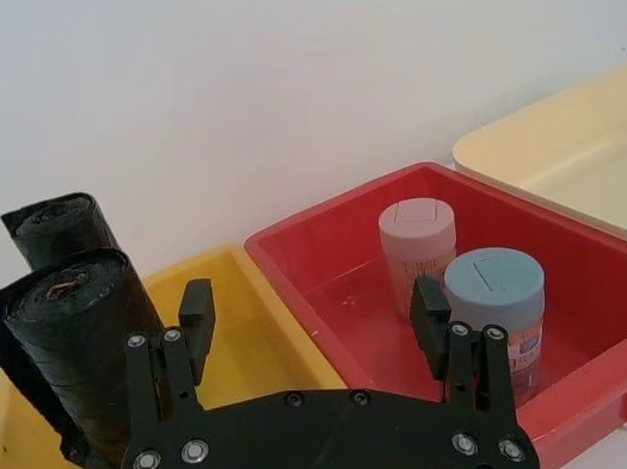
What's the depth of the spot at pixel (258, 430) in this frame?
About 11.1 cm.
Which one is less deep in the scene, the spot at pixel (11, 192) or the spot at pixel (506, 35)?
The spot at pixel (11, 192).
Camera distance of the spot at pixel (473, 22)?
About 51.0 cm.
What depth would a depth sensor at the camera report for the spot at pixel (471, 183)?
About 40.4 cm.
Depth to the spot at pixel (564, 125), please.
About 51.4 cm.
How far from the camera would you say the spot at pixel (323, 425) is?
About 11.3 cm.
